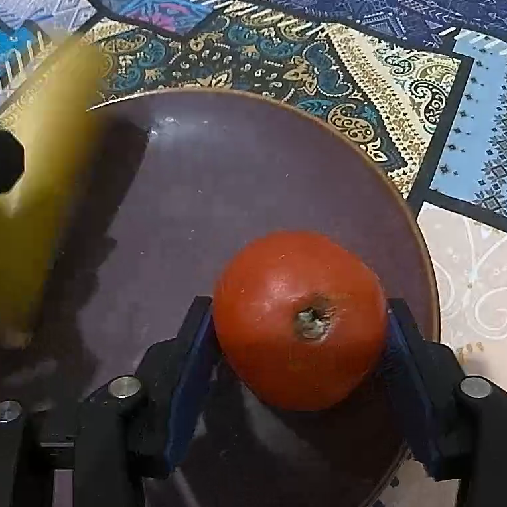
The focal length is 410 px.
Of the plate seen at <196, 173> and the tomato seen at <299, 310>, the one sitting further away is the plate.
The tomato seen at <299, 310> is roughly 1.8 inches across.
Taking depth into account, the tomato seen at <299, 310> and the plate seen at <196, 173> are 3.5 inches apart.
